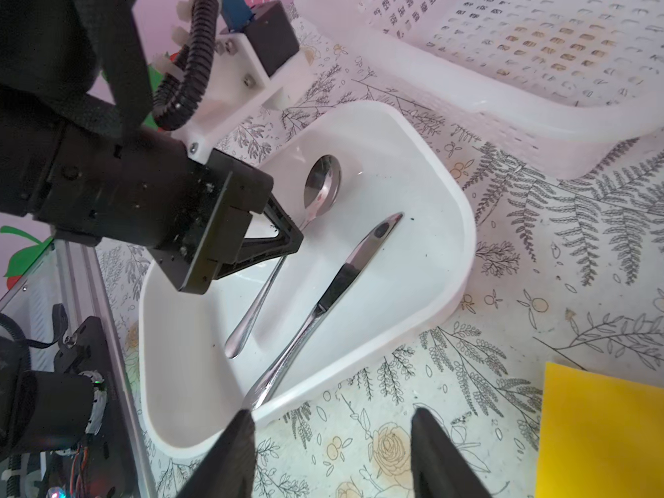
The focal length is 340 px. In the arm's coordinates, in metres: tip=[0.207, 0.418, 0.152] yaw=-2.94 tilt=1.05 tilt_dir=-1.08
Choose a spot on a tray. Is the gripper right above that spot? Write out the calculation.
Tray: pixel (443, 237)
Going straight down, the gripper lands at: (429, 434)
Gap right in the picture ≈ 0.029 m
Gap up in the picture ≈ 0.116 m
Picture right, in the arm's axes = (cos(yaw), sin(yaw)) = (cos(-2.94), sin(-2.94)) = (-0.980, -0.200)
Picture up, in the arm's axes = (-sin(yaw), cos(yaw)) = (0.200, -0.980)
Move = gap right × picture right + gap up × picture up = 0.029 × (-0.980, -0.200) + 0.116 × (0.200, -0.980) = (-0.005, -0.119) m
Target = tip + move = (0.207, 0.418) + (-0.005, -0.119) = (0.202, 0.299) m
Distance to move = √((-0.005)² + (-0.119)²) = 0.119 m
Lined up (within 0.02 m)? 0.119 ≥ 0.02, so no
